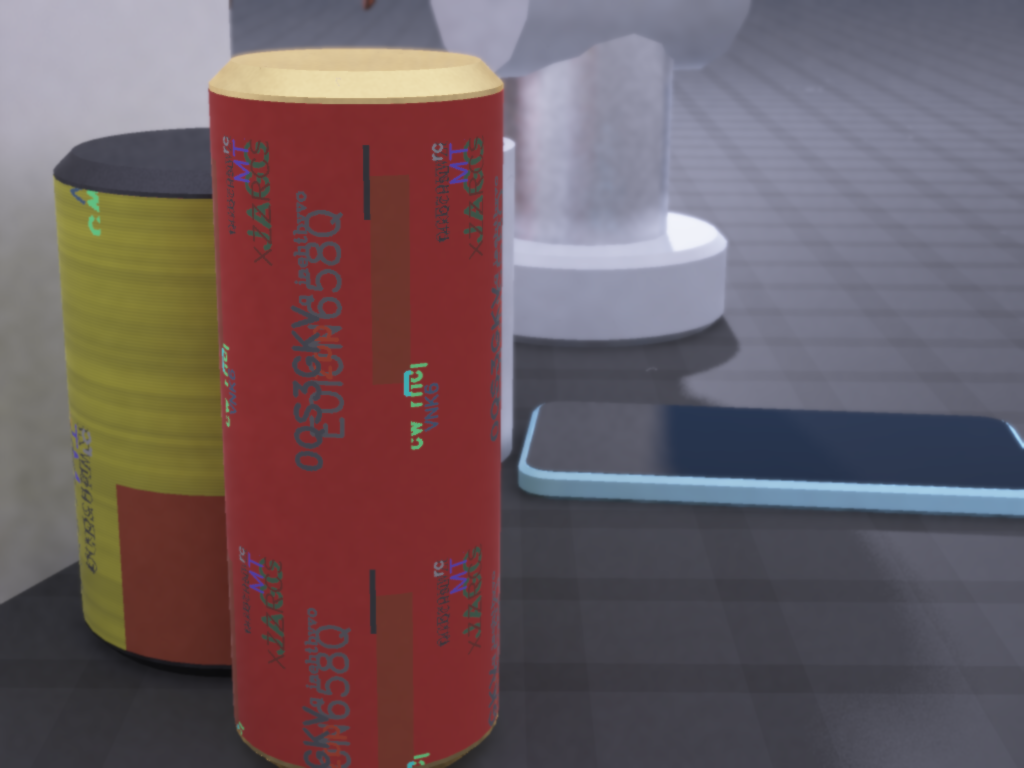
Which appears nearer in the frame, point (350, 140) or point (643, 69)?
point (350, 140)

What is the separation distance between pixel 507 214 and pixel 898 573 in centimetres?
15.1

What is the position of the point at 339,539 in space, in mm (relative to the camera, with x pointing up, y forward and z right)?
(-28, 295, -31)

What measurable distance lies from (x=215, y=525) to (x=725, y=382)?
0.276 m

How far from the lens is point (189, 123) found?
1.447ft

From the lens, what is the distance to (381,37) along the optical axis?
6.666 ft

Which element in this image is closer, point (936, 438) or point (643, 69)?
point (936, 438)

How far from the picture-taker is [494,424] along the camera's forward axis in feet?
1.014

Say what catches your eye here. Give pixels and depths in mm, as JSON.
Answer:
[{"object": "phone", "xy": [774, 459], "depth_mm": 475}]

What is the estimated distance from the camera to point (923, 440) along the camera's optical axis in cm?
49.3

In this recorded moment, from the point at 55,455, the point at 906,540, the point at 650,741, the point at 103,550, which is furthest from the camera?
the point at 906,540

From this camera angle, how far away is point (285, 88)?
0.276m

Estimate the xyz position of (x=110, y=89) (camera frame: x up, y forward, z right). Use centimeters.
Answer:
(7.3, 40.8, -9.9)

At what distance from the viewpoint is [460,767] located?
1.052 feet

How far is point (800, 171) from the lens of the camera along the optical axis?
104.2cm

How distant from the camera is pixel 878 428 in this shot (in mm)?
504

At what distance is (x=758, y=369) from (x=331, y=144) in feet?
1.131

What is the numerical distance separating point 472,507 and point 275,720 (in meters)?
0.055
